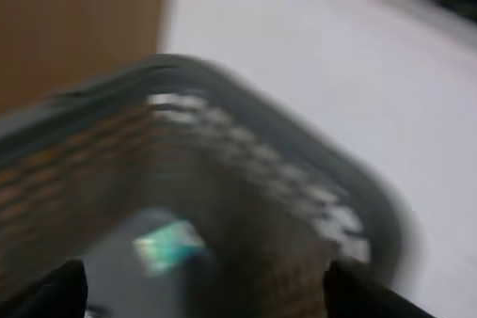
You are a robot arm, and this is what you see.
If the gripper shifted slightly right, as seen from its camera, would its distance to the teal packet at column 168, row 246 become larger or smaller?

Larger

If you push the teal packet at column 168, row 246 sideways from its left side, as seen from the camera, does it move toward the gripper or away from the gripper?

Toward the gripper

